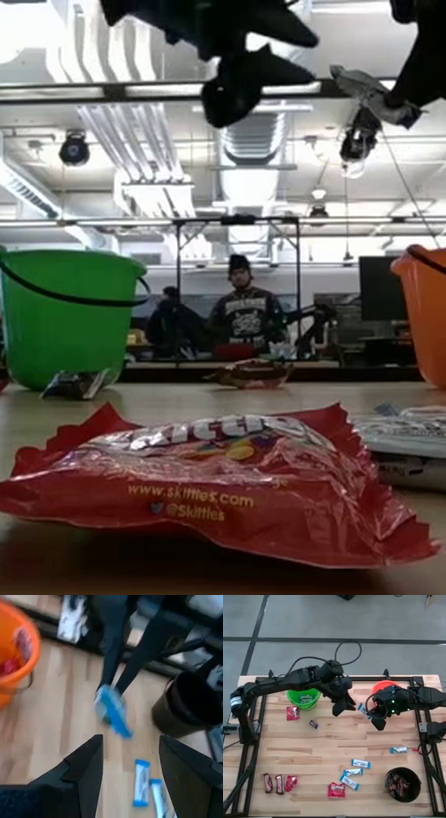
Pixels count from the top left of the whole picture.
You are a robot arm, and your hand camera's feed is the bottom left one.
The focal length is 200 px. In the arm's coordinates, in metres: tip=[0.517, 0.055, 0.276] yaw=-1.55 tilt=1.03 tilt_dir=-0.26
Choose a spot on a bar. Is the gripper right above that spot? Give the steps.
Bar: at (112, 710)
Where the gripper would land: (49, 812)
Offset right in the image ≈ -0.012 m, ignoring height (the point only appears right of the landing spot because of the viewpoint)
Offset up in the image ≈ 0.020 m
Image right, in the arm's axes = (cos(yaw), sin(yaw)) = (cos(-1.55), sin(-1.55)) = (0.021, -1.000)
Image up, in the arm's axes = (-sin(yaw), cos(yaw)) = (1.000, 0.021)
Move = offset right × image right + offset up × image up = -0.012 × (0.021, -1.000) + 0.020 × (1.000, 0.021) = (0.020, 0.012) m
Target = tip + move = (0.517, 0.055) + (0.020, 0.012) = (0.537, 0.067) m
Length of the move = √(0.020² + 0.012²) = 0.023 m
Lined up (within 0.02 m)? 0.023 ≥ 0.02, so no
